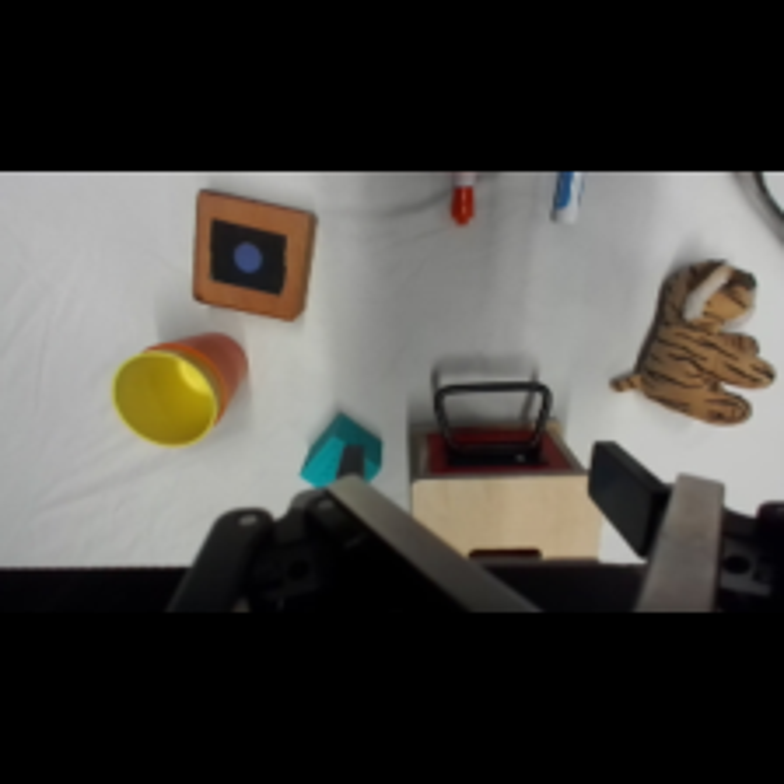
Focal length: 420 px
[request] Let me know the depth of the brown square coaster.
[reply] 34.9 cm
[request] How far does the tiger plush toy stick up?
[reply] 7.2 cm
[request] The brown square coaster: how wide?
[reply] 9.2 cm
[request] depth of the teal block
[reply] 40.0 cm
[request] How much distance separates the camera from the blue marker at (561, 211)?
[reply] 35.3 cm
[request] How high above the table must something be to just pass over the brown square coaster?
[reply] 3.7 cm
